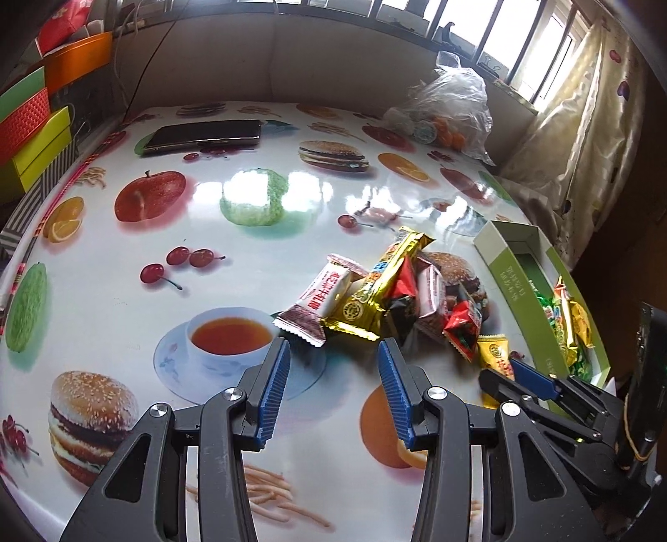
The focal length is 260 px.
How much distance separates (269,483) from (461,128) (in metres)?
0.571

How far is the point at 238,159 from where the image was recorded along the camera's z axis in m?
0.259

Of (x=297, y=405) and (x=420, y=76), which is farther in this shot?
(x=420, y=76)

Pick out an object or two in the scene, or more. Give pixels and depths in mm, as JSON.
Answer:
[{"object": "white-and-brown packet", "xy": [321, 300], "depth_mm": 160}]

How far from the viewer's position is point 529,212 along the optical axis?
0.539m

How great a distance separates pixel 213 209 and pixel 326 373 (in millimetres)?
168

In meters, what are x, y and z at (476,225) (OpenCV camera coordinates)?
(0.192, -0.073, 0.297)

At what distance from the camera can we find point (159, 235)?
0.588ft

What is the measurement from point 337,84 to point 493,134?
18.72 inches

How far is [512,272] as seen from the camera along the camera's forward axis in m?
0.217

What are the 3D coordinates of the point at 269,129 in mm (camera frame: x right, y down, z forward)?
(-91, -221, 322)

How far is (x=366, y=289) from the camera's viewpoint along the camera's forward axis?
17.2 cm

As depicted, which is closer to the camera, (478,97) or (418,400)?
(418,400)

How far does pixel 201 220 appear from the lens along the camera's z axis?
0.198 m

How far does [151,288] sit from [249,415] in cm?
13.7

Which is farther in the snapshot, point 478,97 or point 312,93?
point 312,93

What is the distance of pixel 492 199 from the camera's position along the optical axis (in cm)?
36.7

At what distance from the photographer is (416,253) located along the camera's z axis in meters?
0.206
